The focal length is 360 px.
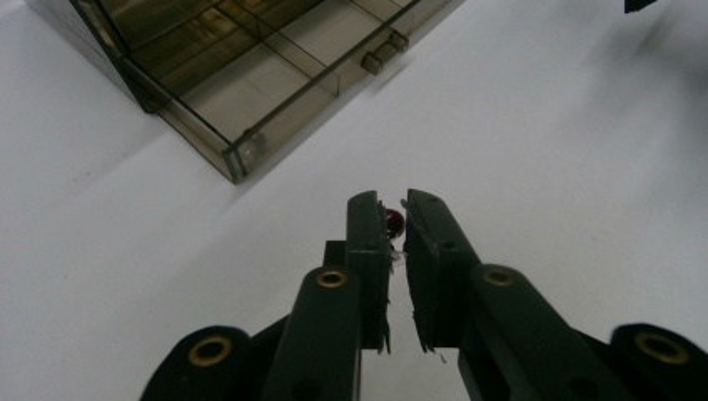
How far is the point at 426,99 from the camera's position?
218 millimetres

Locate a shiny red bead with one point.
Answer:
[394, 221]

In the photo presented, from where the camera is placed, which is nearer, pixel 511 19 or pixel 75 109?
pixel 75 109

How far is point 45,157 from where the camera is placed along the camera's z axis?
0.18 meters

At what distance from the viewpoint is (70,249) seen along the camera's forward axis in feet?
0.54

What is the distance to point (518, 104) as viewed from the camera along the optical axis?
0.22m

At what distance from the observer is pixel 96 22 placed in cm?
14.9

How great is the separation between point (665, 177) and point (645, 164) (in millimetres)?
12

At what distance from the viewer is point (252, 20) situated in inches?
8.40

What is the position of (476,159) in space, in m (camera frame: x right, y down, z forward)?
(0.069, -0.022, 0.201)

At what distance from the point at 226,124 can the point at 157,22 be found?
0.06m

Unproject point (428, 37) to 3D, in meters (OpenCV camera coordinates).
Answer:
(0.051, -0.109, 0.243)

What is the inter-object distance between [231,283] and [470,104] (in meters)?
0.17

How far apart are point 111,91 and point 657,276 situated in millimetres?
307

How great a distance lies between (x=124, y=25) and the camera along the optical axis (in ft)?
0.52

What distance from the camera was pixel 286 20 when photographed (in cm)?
23.4

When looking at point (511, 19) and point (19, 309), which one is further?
point (511, 19)

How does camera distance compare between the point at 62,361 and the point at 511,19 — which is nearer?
the point at 62,361
